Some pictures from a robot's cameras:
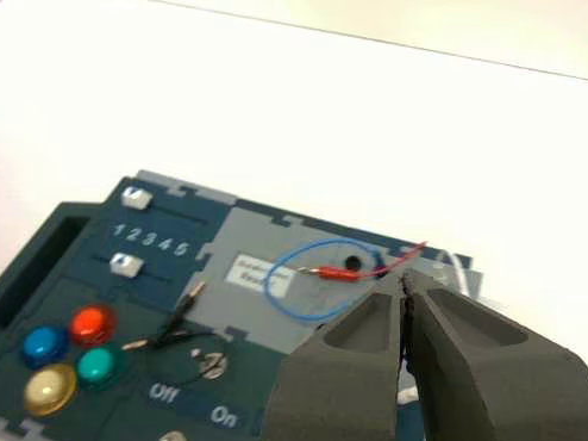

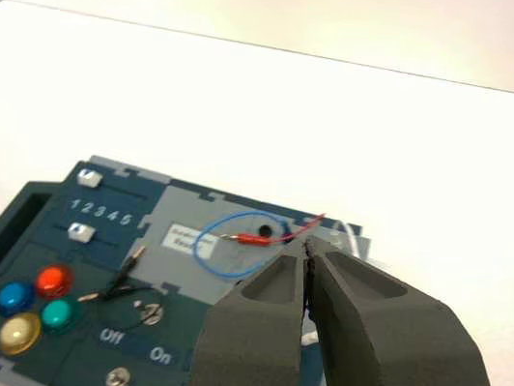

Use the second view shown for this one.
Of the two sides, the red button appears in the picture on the left.
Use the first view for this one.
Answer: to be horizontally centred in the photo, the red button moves right.
